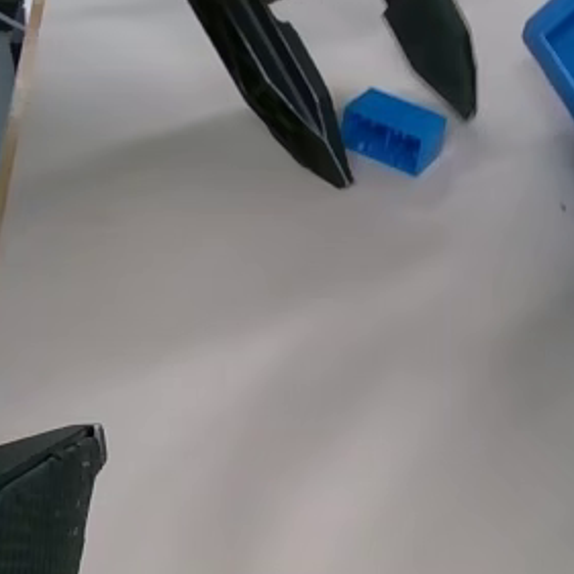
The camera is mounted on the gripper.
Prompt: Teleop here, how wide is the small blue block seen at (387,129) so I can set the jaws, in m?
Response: approximately 0.021 m

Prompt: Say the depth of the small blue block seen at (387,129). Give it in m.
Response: approximately 0.268 m

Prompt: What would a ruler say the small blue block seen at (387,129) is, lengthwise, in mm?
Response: approximately 33 mm

